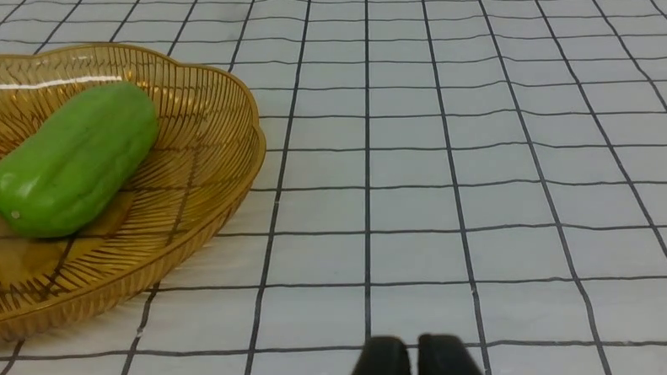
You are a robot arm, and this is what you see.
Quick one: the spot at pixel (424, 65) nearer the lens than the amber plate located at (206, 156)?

Nope.

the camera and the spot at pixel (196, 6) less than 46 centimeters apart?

Nope.

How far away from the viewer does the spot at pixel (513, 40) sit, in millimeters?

565 millimeters.

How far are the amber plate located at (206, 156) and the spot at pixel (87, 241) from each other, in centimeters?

8.4 centimeters.

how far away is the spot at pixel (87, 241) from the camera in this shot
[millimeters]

385 millimeters.

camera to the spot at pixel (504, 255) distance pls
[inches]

14.0 inches.

